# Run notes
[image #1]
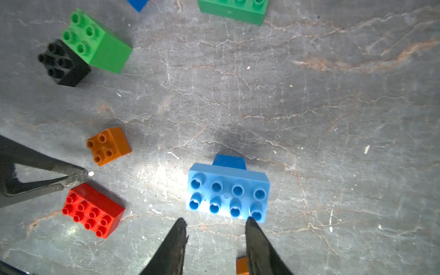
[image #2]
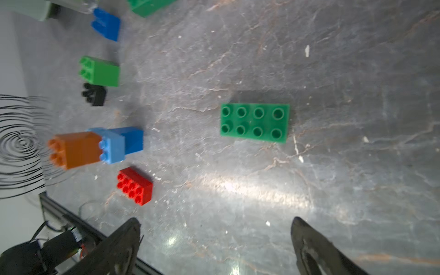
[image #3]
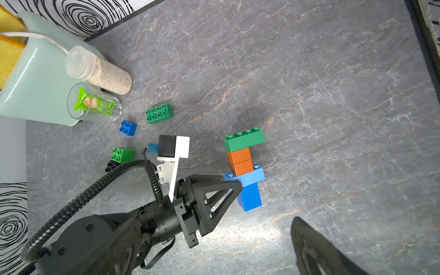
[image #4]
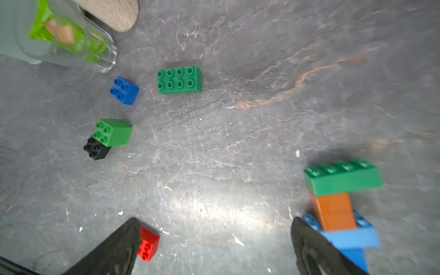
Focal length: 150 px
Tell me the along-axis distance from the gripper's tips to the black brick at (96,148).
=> 16.6 cm forward.
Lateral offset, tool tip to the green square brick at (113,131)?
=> 16.2 cm to the left.
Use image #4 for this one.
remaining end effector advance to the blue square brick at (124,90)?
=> Around 19.3 cm to go.
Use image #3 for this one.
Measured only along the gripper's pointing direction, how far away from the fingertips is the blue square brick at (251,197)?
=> About 13.0 cm.
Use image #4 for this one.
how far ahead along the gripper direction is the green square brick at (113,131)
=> 15.5 cm in the pointing direction.
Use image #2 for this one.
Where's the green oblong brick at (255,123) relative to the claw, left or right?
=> Easy: right.
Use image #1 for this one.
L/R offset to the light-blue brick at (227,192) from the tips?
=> Looks like 0.8 cm to the right.
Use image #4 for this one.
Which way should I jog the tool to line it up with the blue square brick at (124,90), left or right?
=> Looks like left.
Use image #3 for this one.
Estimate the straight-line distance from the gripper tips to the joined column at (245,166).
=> The fingertips are 16.8 cm from the joined column at (245,166).
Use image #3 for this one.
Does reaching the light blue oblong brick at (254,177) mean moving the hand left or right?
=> Right.
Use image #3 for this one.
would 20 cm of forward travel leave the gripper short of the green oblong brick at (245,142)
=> No.
